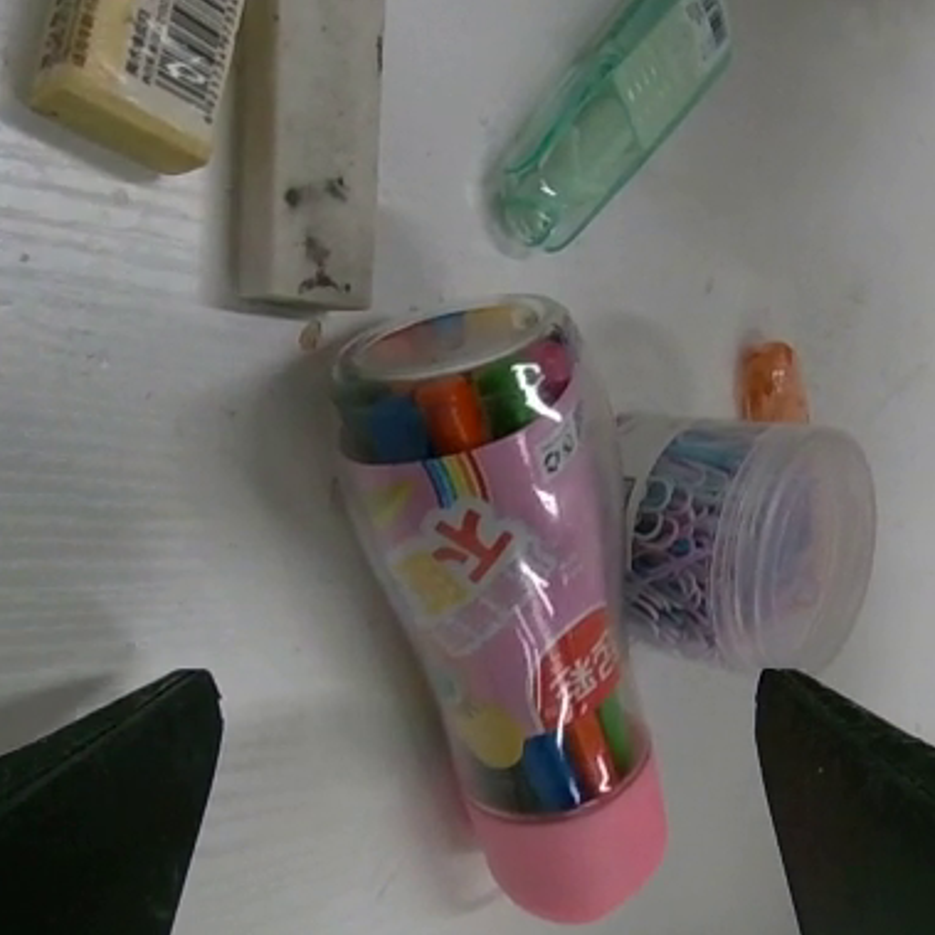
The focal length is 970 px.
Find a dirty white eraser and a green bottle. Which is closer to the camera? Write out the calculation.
Dirty white eraser: at (309, 50), depth ~ 14.9 cm
Green bottle: at (654, 57), depth ~ 20.8 cm
Compare the depths: 14.9 < 20.8
Closer: dirty white eraser
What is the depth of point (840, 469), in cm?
22.3
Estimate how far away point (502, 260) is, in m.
0.20
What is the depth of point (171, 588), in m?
0.16
